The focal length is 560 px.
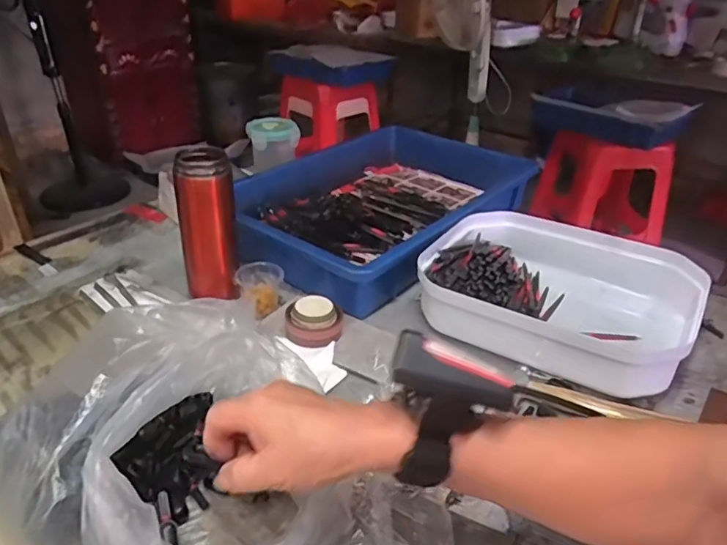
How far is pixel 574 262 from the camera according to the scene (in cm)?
67.6

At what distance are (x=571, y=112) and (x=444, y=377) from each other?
1.763 m

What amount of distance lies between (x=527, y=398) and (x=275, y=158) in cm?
58.4

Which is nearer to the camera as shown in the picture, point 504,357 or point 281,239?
point 504,357

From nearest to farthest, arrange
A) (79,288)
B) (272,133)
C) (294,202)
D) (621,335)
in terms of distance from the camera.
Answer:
(621,335), (79,288), (294,202), (272,133)

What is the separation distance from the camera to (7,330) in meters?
0.590

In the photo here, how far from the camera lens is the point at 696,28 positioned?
235.9 centimetres

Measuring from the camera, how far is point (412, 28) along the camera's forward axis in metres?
2.529

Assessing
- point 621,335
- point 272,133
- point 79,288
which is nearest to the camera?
point 621,335

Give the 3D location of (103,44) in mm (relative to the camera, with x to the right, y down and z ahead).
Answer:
(-1097, -964, 2354)

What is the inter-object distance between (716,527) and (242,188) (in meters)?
0.647

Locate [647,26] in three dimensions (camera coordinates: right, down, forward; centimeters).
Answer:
(125.9, -109.3, 247.1)

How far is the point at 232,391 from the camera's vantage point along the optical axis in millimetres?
423

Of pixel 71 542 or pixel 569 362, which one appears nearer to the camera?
pixel 71 542

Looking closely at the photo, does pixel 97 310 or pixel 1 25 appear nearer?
pixel 97 310

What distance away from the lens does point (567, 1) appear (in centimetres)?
224.8

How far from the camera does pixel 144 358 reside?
0.424 m

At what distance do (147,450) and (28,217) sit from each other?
6.584ft

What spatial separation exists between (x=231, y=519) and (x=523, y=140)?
2.555 meters

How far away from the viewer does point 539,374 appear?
53.9cm

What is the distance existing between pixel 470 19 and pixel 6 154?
179.2 centimetres

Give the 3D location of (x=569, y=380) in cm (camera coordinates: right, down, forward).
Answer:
(19.3, 10.1, 52.2)

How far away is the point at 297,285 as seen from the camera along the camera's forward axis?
26.24 inches
